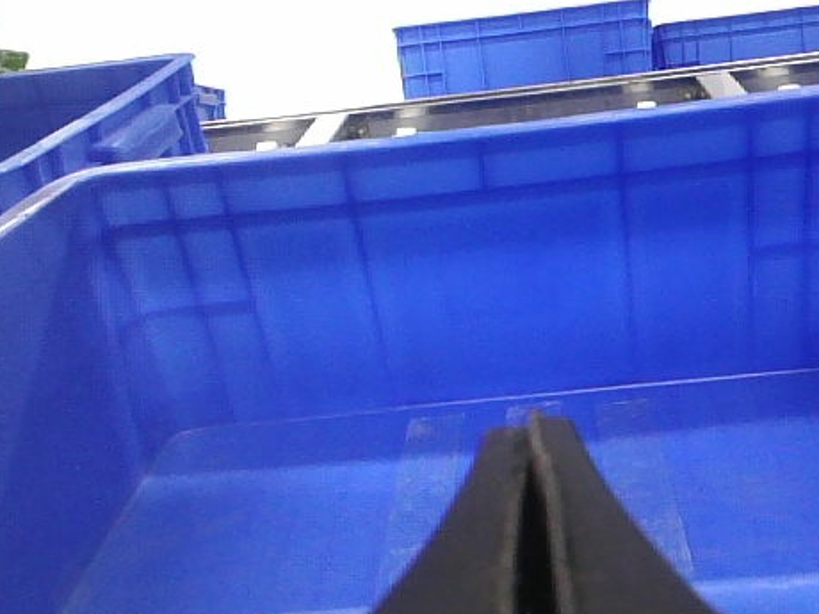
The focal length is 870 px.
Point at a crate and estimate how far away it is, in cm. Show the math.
Position in the image: (599, 40)
Edge pixels: (401, 63), (650, 34)
Apparent size = sqrt((650 - 401)^2 + (63 - 34)^2) = 251 px
Physical size: about 37.7 cm
Depth = focal length * physical size / apparent size = 870 * 37.7 / 251 = 130.7 cm
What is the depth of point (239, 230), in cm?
44.3
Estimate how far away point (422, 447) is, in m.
0.453
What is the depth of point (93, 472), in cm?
41.6
